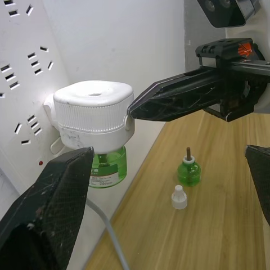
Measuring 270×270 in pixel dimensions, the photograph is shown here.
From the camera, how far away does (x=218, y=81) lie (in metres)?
0.154

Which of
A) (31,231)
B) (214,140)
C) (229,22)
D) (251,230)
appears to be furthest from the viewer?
(214,140)

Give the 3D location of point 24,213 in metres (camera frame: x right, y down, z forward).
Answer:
(-0.030, 0.021, 0.061)

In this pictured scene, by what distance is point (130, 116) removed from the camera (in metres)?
0.158

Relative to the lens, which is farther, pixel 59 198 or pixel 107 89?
pixel 107 89

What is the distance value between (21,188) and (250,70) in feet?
0.617

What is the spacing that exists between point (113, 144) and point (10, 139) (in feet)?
0.240

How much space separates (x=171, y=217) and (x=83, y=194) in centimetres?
30.9

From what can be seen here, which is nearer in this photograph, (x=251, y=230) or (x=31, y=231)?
(x=31, y=231)

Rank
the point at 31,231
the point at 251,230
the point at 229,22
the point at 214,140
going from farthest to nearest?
the point at 214,140
the point at 251,230
the point at 229,22
the point at 31,231

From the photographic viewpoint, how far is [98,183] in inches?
7.12

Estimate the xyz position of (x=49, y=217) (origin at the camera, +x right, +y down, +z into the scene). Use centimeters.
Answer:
(-2.4, 2.3, 6.3)

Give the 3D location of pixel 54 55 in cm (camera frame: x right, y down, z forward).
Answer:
(-6.8, -6.7, 18.9)

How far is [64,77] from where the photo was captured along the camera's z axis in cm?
20.2

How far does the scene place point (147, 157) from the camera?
1.642ft

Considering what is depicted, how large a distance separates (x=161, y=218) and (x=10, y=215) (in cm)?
33.5

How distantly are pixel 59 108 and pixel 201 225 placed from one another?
0.965 feet

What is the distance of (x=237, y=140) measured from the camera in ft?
1.642

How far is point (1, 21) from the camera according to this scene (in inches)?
5.74

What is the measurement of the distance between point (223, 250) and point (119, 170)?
0.233m

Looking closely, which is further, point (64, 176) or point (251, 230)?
point (251, 230)

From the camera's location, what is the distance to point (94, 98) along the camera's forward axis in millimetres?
147

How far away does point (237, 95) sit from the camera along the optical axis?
0.164 metres
